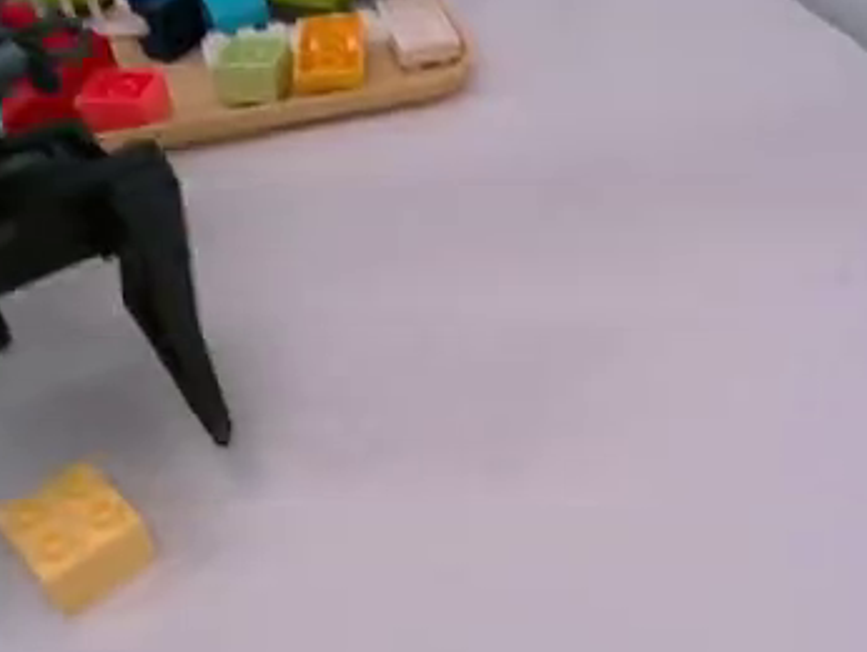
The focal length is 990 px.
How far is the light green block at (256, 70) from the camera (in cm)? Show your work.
Actual size ≈ 4.0 cm
Edge pixels: (209, 70), (291, 70)
Size in the image = 291 − 209 = 82 px
Depth = focal length × actual size / size in the image = 990 × 4.0 / 82 = 48.3 cm
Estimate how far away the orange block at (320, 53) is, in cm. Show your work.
Actual size ≈ 3.6 cm
Edge pixels: (294, 53), (367, 53)
Size in the image = 367 − 294 = 73 px
Depth = focal length × actual size / size in the image = 990 × 3.6 / 73 = 48.8 cm
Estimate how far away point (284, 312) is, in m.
0.38
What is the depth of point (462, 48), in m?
0.50
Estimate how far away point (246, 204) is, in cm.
43.1
